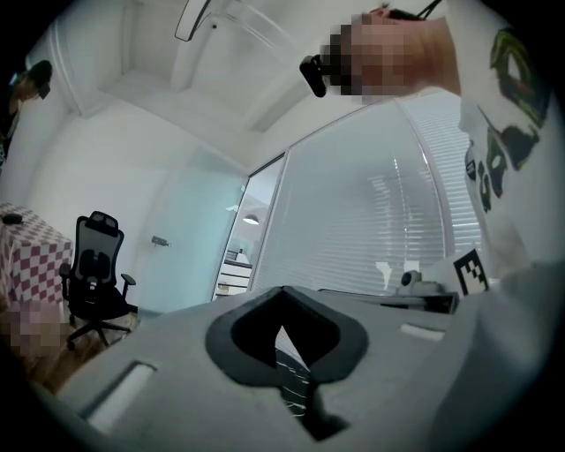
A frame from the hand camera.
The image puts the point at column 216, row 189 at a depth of 1.76m.
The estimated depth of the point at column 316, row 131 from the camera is 1.18m.
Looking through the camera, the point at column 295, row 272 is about 0.77m away.
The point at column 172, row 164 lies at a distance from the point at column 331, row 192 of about 1.92m.
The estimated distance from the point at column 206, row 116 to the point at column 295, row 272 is 2.64m.
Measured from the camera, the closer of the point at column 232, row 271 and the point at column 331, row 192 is the point at column 331, row 192.
